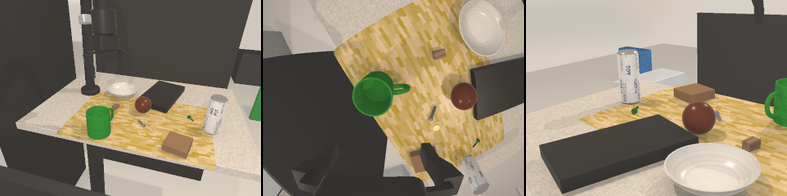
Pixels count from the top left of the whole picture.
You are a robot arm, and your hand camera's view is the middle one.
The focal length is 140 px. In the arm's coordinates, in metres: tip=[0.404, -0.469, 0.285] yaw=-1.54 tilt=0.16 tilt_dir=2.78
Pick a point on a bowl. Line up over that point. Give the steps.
Bowl: pixel (482, 28)
Going straight down, the gripper lands at: (389, 94)
Offset right in the picture ≈ 0.235 m
Offset up in the picture ≈ 0.185 m
Picture right, in the arm's axes = (cos(yaw), sin(yaw)) = (cos(-1.54), sin(-1.54)) = (0.031, -1.000)
Picture up, in the arm's axes = (-sin(yaw), cos(yaw)) = (1.000, 0.031)
Move = offset right × picture right + offset up × picture up = 0.235 × (0.031, -1.000) + 0.185 × (1.000, 0.031) = (0.192, -0.229) m
New position = tip + move = (0.404, -0.469) + (0.192, -0.229) = (0.596, -0.698) m
Distance to move = √(0.192² + (-0.229)²) = 0.299 m
Lined up before the move (within 0.02 m)? 0.299 ≥ 0.02, so no
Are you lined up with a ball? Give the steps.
Ball: pixel (463, 96)
Going straight down, the gripper lands at: (389, 94)
Offset right in the picture ≈ 0.165 m
Offset up in the picture ≈ 0.021 m
Picture right, in the arm's axes = (cos(yaw), sin(yaw)) = (cos(-1.54), sin(-1.54)) = (0.031, -1.000)
Picture up, in the arm's axes = (-sin(yaw), cos(yaw)) = (1.000, 0.031)
Move = offset right × picture right + offset up × picture up = 0.165 × (0.031, -1.000) + 0.021 × (1.000, 0.031) = (0.026, -0.164) m
New position = tip + move = (0.404, -0.469) + (0.026, -0.164) = (0.430, -0.633) m
Distance to move = √(0.026² + (-0.164)²) = 0.166 m
Lined up (within 0.02 m)? 0.166 ≥ 0.02, so no
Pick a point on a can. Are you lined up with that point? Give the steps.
Can: pixel (474, 175)
Going straight down, the gripper lands at: (389, 94)
Offset right in the picture ≈ 0.260 m
Offset up in the picture ≈ -0.213 m
Picture right, in the arm's axes = (cos(yaw), sin(yaw)) = (cos(-1.54), sin(-1.54)) = (0.031, -1.000)
Picture up, in the arm's axes = (-sin(yaw), cos(yaw)) = (1.000, 0.031)
Move = offset right × picture right + offset up × picture up = 0.260 × (0.031, -1.000) + (-0.213) × (1.000, 0.031) = (-0.205, -0.267) m
New position = tip + move = (0.404, -0.469) + (-0.205, -0.267) = (0.199, -0.736) m
Distance to move = √((-0.205)² + (-0.267)²) = 0.337 m
Lined up (within 0.02 m)? 0.337 ≥ 0.02, so no
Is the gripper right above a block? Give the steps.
Block: pixel (438, 54)
Going straight down, the gripper lands at: (389, 94)
Offset right in the picture ≈ 0.112 m
Offset up in the picture ≈ 0.104 m
Picture right, in the arm's axes = (cos(yaw), sin(yaw)) = (cos(-1.54), sin(-1.54)) = (0.031, -1.000)
Picture up, in the arm's axes = (-sin(yaw), cos(yaw)) = (1.000, 0.031)
Move = offset right × picture right + offset up × picture up = 0.112 × (0.031, -1.000) + 0.104 × (1.000, 0.031) = (0.107, -0.109) m
New position = tip + move = (0.404, -0.469) + (0.107, -0.109) = (0.511, -0.578) m
Distance to move = √(0.107² + (-0.109)²) = 0.153 m
Lined up (within 0.02 m)? 0.153 ≥ 0.02, so no
